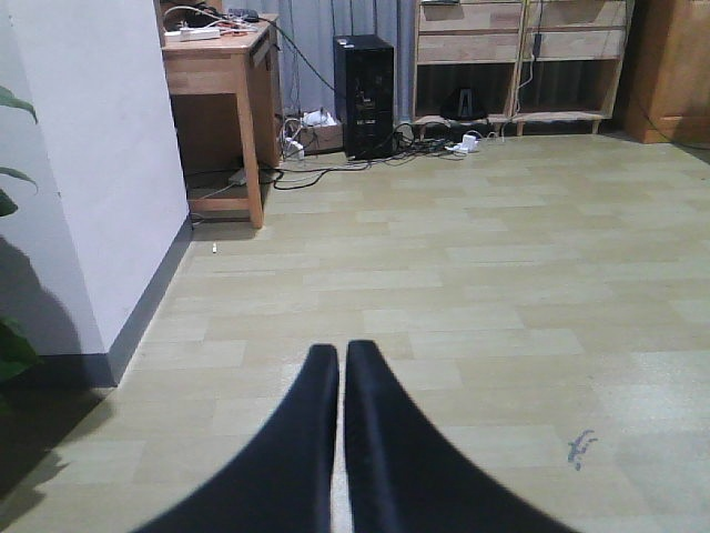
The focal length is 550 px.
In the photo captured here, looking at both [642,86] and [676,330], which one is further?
[642,86]

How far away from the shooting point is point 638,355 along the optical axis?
1512mm

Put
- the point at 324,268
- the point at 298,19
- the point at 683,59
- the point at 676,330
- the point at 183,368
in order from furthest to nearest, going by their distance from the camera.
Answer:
1. the point at 298,19
2. the point at 683,59
3. the point at 324,268
4. the point at 676,330
5. the point at 183,368

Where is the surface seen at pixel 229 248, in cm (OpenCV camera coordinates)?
(-44.1, 2.4, 213.2)

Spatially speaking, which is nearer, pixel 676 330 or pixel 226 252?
pixel 676 330

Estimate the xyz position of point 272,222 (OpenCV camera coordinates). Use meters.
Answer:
(-0.298, -0.082, 2.325)

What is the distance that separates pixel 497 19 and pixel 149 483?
2.791 m

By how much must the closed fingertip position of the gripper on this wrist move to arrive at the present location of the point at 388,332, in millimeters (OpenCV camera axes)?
(137, 239, 1506)

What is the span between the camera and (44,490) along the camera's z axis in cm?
116.6

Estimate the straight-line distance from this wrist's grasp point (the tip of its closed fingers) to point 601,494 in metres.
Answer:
1.236

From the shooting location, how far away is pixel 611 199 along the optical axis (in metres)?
2.467

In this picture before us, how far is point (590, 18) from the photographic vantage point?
9.844 ft

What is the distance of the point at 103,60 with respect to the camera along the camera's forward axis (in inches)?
56.26

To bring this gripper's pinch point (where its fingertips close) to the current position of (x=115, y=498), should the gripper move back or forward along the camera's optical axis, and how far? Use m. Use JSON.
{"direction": "forward", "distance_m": 1.028}

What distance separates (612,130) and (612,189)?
1.000 meters

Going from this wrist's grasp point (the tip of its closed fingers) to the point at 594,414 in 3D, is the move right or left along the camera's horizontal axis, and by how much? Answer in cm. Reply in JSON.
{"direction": "right", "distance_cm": 60.0}

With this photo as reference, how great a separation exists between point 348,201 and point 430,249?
1.883 ft

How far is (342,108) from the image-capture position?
3.057m

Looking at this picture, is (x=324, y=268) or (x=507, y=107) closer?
(x=324, y=268)

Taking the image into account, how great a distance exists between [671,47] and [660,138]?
0.500 m

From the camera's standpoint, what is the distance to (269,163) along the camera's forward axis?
9.636 ft

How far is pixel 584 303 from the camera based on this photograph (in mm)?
1737

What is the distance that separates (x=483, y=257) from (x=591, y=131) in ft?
6.001

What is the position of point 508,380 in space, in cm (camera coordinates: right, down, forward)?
(43.2, 36.0, 143.5)

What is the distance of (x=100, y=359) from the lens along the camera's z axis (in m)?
1.398

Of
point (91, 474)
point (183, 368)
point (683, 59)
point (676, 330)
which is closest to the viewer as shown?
point (91, 474)
